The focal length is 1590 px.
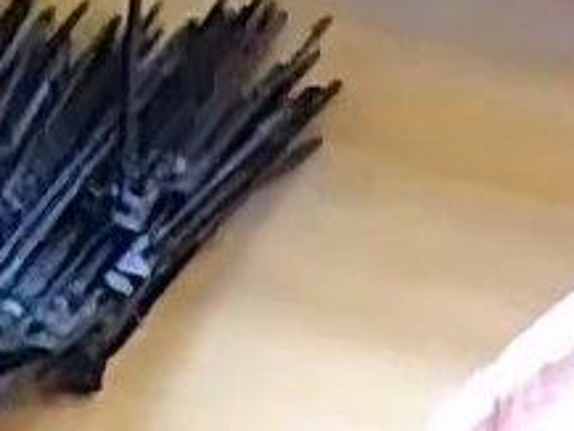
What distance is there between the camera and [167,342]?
1.582 feet

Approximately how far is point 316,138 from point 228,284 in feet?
0.238

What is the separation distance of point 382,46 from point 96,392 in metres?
0.233

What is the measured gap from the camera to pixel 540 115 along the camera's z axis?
61.9 cm

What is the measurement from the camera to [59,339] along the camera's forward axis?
41.9 centimetres

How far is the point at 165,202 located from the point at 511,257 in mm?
114

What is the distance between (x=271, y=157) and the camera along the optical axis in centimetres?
51.6

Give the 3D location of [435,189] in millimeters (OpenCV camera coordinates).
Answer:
(50, -9, 533)

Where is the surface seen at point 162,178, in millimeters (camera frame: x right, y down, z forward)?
(-36, -11, 471)

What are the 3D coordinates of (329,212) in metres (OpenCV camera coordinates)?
(0.014, -0.001, 0.533)

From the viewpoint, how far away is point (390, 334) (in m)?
0.460

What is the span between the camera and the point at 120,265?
437 mm

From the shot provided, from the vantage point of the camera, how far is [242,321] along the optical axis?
48.0 centimetres

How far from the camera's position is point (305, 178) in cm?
54.4

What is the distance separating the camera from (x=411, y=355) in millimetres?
449
